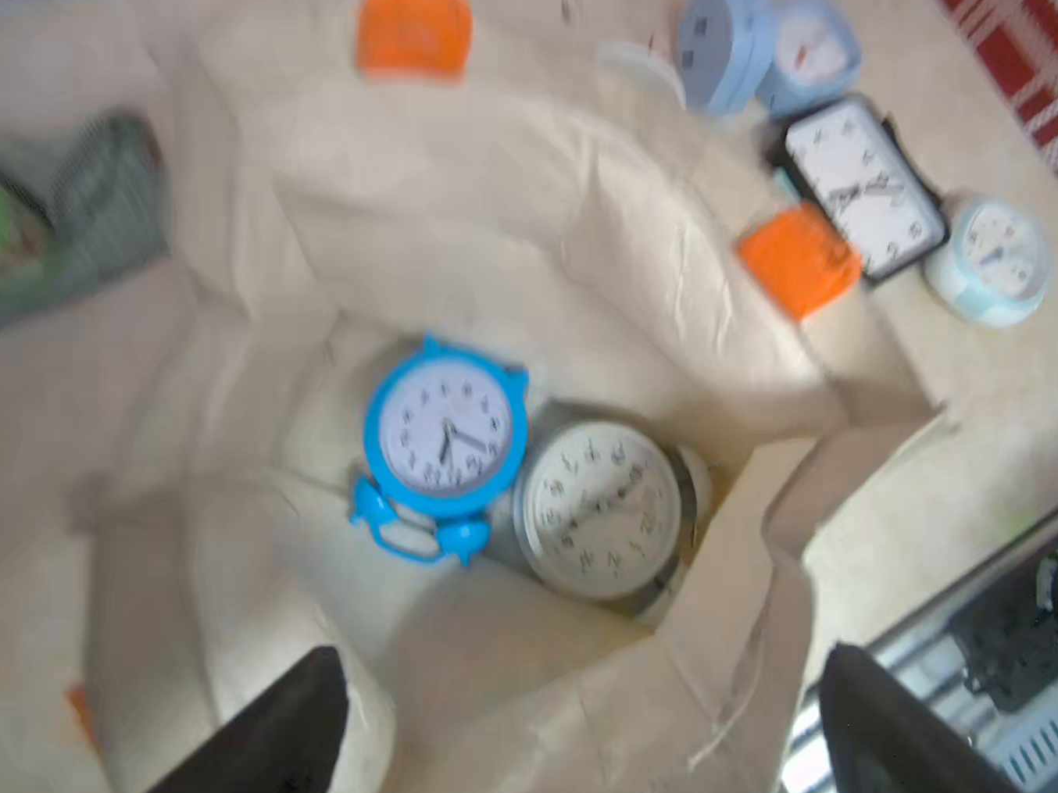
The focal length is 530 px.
[request] What's the depth of the blue twin-bell alarm clock seen at (x=445, y=422) in this frame?
[reply] 35.6 cm.
[request] Tell me how wide the white round clock seen at (x=596, y=510) is.
[reply] 10.9 cm.
[request] check: width of the blue twin-bell alarm clock seen at (x=445, y=422) < 6 cm?
[reply] No.
